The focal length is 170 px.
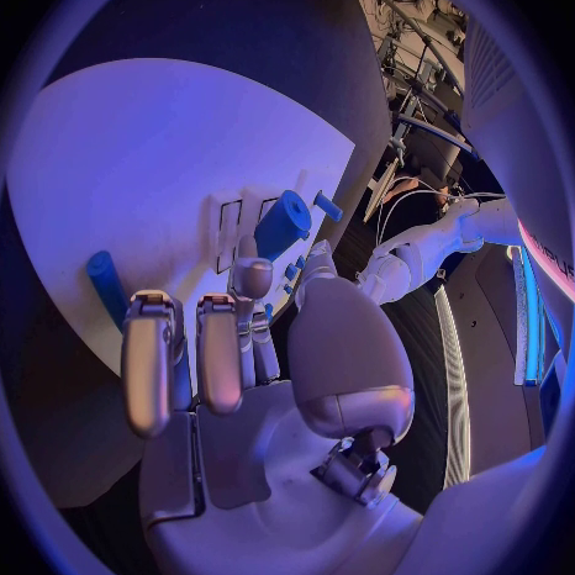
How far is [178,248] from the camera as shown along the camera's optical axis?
0.10m

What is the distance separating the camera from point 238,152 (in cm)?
9.7

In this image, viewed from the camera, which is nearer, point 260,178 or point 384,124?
point 260,178

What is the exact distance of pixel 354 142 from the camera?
0.25 metres

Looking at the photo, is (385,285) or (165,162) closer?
(165,162)

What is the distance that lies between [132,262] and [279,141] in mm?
131

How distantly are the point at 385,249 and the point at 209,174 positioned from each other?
0.38m

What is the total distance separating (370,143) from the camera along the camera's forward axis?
0.33 meters

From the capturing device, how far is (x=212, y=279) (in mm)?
150

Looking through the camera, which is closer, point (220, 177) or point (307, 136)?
point (220, 177)

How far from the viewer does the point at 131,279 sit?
3.01 inches

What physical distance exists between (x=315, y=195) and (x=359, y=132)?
15.4cm

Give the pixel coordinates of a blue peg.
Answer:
(106,281)

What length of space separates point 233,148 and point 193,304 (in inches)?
4.52

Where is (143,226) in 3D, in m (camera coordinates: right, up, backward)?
(-0.081, 0.028, -0.070)

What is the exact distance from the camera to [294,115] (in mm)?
113

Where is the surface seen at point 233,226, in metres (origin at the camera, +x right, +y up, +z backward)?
(-0.041, 0.037, -0.119)

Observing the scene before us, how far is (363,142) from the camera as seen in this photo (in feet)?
0.93

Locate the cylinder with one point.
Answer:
(281, 225)
